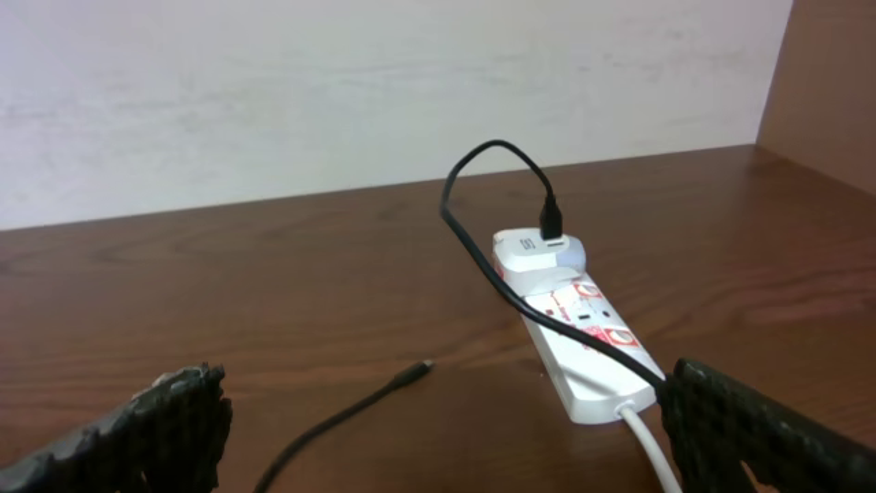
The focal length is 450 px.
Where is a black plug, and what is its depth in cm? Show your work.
Position in the image: (552, 217)
Opposite edges: (550, 195), (550, 238)
Size in the image = 238 - 195 = 43 px
Physical size ≈ 3.5 cm
Depth = focal length * physical size / size in the image = 450 * 3.5 / 43 = 36.6 cm
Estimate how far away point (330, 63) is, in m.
0.519
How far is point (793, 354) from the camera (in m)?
0.299
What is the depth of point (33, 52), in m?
0.482
